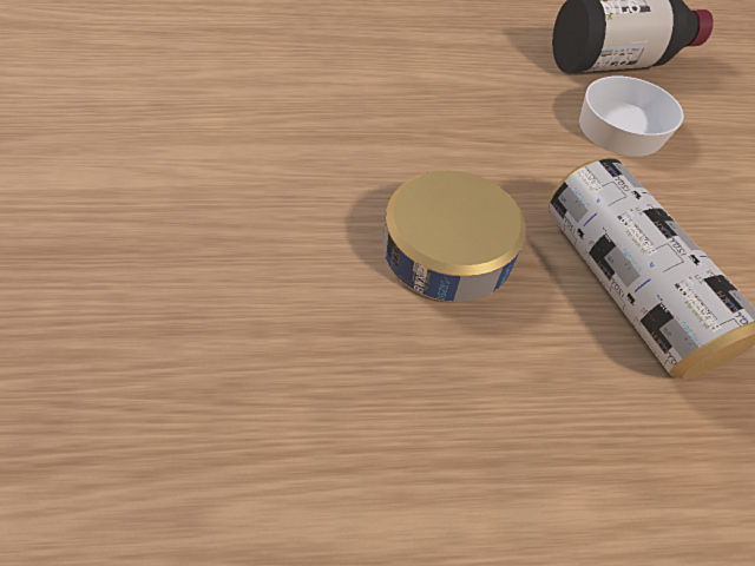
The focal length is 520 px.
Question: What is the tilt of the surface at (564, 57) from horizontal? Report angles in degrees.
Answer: 90

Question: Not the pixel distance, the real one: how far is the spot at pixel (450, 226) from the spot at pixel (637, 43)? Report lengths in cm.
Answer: 28

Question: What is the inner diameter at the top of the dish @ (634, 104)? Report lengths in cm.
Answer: 7

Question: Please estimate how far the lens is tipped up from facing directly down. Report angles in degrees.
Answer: 36

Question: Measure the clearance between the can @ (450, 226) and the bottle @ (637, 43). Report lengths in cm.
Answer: 19

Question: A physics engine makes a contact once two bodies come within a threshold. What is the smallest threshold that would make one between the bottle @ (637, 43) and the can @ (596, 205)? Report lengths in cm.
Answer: 15

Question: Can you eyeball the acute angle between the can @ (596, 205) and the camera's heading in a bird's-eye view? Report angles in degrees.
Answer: 25

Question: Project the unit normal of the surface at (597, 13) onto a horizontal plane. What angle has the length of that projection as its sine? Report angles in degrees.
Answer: 28

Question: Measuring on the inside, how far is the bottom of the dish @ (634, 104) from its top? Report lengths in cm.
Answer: 2

